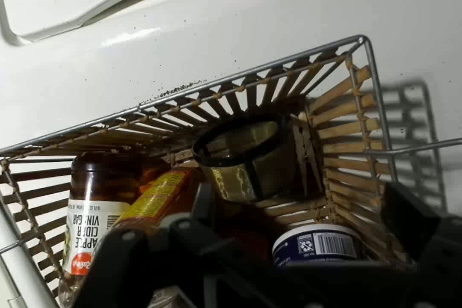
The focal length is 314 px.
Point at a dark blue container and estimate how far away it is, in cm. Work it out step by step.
Position in the image: (315, 246)
Endpoints: (273, 247), (359, 239)
Size in pixels = sqrt((359 - 273)^2 + (247 - 239)^2) = 86 px
Physical size ≈ 7.6 cm
Depth = focal length * physical size / size in pixels = 314 * 7.6 / 86 = 27.7 cm
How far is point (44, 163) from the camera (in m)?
0.315
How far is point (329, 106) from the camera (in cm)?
28.4
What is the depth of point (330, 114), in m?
0.270
